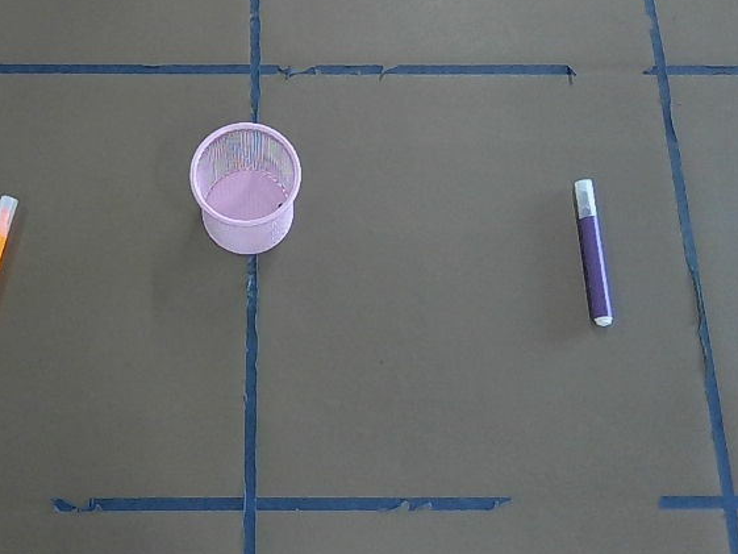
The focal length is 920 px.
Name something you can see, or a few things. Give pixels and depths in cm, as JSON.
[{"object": "purple highlighter pen", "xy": [595, 266], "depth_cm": 82.4}]
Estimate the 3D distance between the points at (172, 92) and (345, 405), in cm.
33.5
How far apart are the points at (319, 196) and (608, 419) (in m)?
0.316
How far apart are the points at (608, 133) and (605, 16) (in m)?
0.130
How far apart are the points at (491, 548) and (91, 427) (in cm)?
34.4
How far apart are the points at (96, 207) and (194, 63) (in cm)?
17.0
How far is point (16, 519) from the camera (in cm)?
75.0
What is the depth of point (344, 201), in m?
0.853
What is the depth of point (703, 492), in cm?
76.3
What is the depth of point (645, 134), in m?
0.876
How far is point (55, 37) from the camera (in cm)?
90.5
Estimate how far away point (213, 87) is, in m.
0.891
